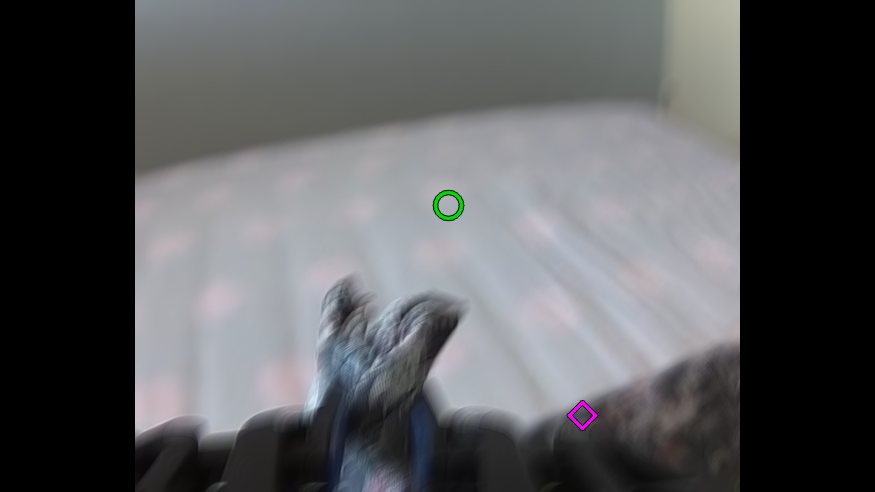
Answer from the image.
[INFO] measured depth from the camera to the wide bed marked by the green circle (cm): 74.6
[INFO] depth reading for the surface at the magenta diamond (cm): 39.7
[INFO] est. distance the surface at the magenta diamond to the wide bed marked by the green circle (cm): 41.8
